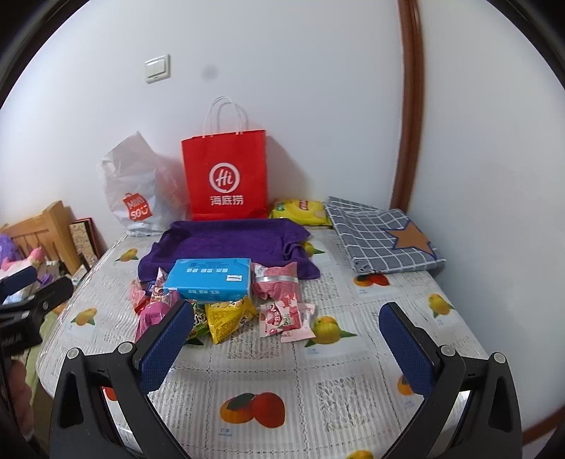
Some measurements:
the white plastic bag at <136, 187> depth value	48.2 centimeters.
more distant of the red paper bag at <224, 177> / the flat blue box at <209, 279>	The red paper bag.
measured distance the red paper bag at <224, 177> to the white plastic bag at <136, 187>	25.7 centimeters.
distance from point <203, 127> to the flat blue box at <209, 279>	47.1 centimeters.
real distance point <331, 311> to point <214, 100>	62.4 centimeters.
